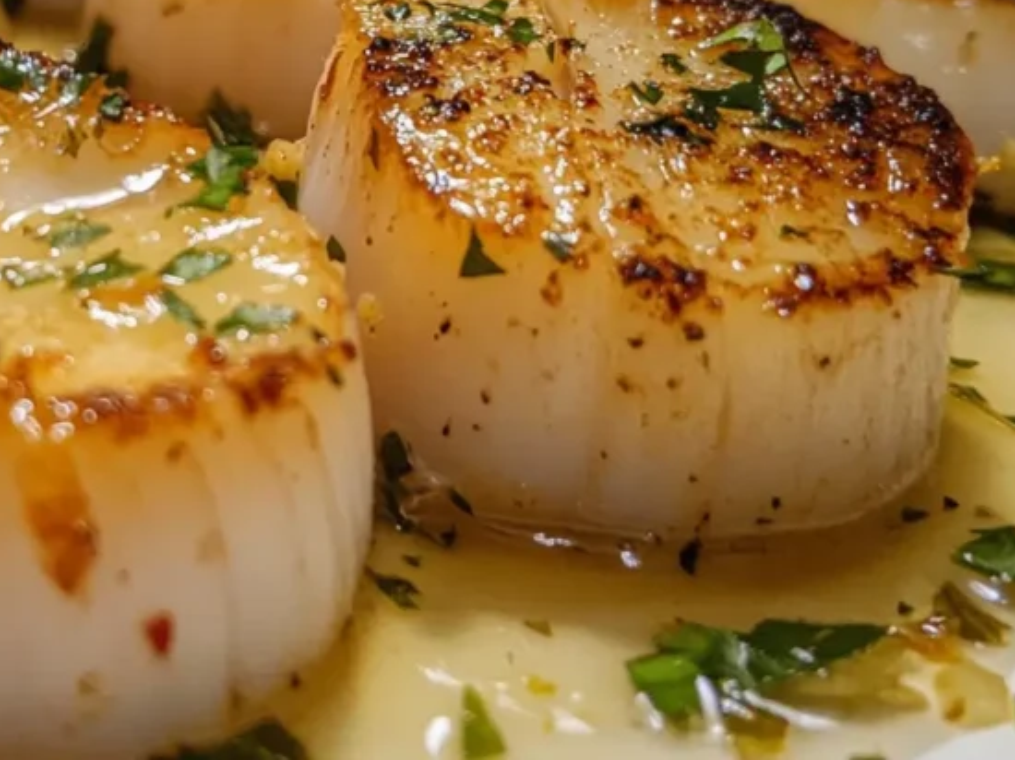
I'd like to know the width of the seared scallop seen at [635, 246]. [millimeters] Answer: Probably around 42 millimeters.
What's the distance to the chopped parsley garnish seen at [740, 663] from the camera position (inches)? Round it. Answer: 6 inches, roughly.
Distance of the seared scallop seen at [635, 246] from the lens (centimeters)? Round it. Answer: The depth is 15 centimeters.
